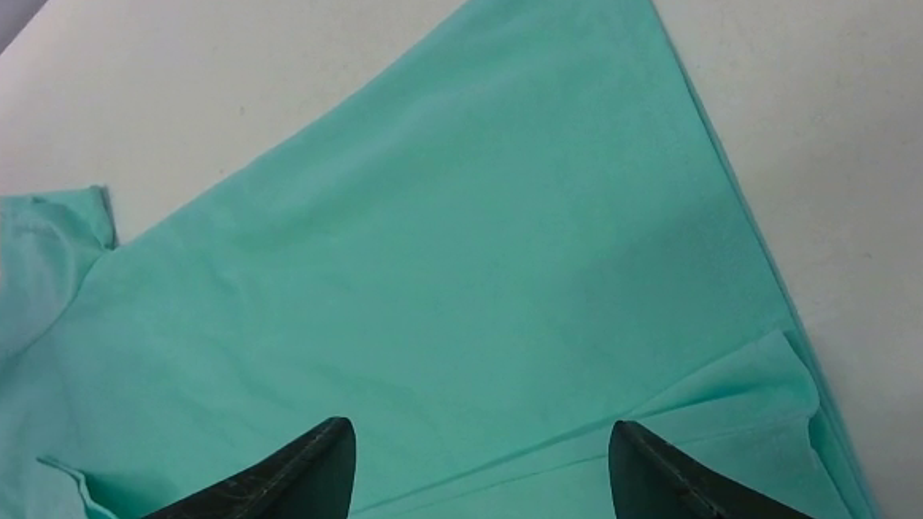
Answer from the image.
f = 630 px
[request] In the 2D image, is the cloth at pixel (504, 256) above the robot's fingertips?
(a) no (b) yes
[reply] b
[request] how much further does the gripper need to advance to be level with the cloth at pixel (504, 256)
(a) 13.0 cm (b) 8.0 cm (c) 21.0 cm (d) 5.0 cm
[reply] a
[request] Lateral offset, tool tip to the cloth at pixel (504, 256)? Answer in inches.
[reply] right 0.5 in
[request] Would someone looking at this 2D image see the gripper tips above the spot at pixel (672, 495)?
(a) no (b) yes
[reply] b
